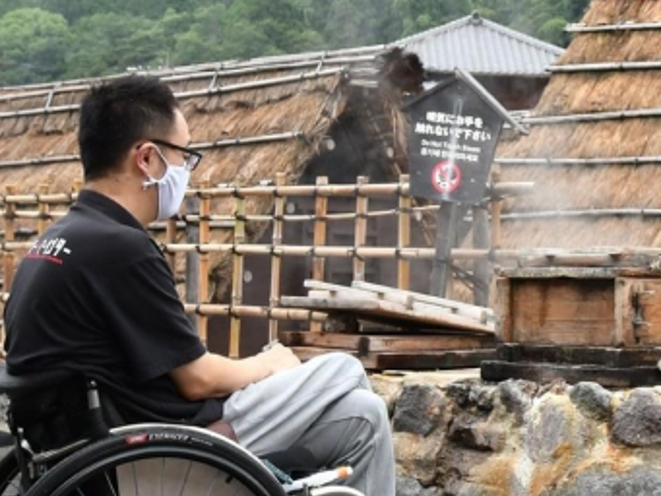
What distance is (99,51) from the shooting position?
94.1 ft

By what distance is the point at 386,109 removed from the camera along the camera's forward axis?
11.6 meters

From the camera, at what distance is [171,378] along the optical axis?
2723 mm

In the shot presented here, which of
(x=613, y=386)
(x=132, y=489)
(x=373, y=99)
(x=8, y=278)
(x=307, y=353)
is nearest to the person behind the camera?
(x=132, y=489)

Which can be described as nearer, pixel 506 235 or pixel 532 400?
pixel 532 400

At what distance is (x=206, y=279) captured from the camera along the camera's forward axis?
29.5 feet

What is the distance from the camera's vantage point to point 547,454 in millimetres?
3225

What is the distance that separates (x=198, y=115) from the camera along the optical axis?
39.7 feet

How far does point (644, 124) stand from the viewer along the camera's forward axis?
9.29 meters

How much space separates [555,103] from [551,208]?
2.95 feet

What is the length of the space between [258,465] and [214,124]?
9.50 m

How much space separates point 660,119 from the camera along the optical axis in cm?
921

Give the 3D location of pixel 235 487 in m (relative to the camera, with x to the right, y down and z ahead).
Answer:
(-0.18, 0.45, 2.65)

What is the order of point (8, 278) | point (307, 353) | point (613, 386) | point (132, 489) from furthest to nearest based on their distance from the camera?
1. point (8, 278)
2. point (307, 353)
3. point (613, 386)
4. point (132, 489)

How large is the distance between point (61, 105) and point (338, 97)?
358 cm

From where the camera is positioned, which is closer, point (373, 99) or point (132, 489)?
point (132, 489)

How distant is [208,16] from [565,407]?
2487cm

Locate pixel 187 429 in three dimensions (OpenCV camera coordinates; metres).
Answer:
(-0.26, 0.33, 2.54)

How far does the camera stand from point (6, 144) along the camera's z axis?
45.3 feet

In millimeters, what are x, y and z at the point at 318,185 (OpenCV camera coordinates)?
(-61, -352, 7646)

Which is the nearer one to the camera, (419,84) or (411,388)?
(411,388)

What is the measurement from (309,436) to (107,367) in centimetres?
42

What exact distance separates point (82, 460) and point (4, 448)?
466cm
